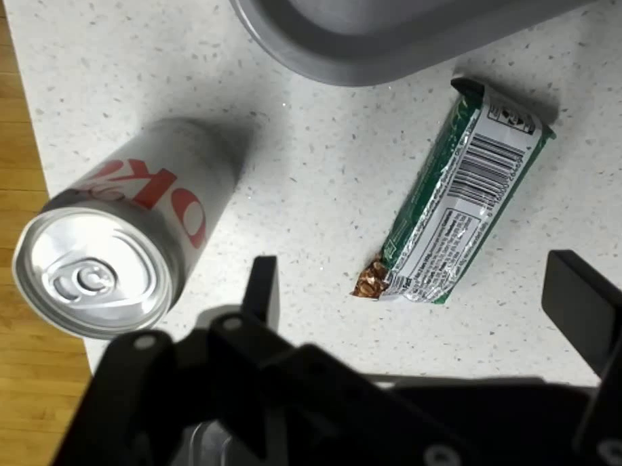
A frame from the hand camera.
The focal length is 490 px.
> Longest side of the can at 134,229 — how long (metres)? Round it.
0.11 metres
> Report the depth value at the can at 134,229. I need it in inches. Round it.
6 inches
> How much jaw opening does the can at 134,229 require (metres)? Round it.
0.05 metres
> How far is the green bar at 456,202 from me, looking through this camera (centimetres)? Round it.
24 centimetres
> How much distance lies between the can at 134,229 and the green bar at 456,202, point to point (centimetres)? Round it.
15 centimetres
